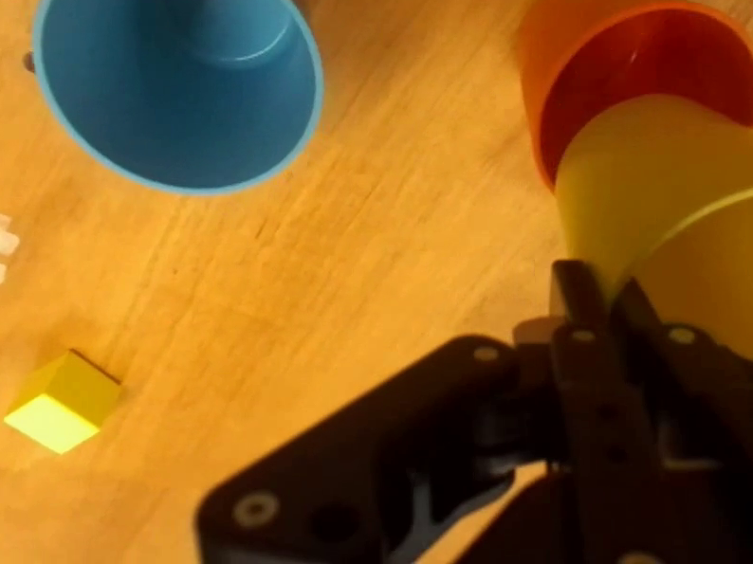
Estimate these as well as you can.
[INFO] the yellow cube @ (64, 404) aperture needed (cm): 4.3
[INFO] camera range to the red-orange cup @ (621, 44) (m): 0.288
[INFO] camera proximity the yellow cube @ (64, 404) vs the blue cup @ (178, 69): blue cup
